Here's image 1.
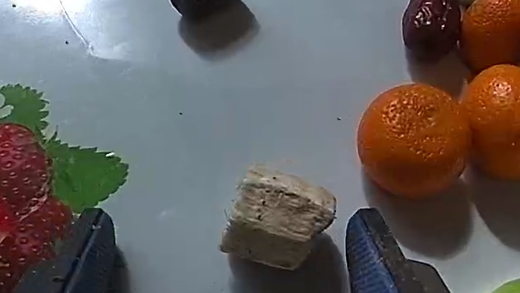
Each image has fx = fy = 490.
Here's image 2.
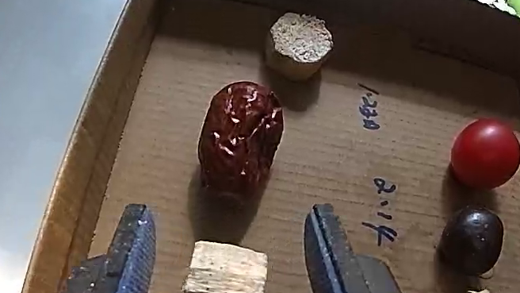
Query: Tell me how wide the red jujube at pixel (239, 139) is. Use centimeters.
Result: 3 cm
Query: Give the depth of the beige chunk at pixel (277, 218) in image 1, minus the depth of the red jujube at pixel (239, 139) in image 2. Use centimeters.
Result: -5 cm
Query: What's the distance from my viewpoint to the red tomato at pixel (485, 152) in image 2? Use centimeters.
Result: 17 cm
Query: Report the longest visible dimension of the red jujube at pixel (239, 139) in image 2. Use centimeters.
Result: 4 cm
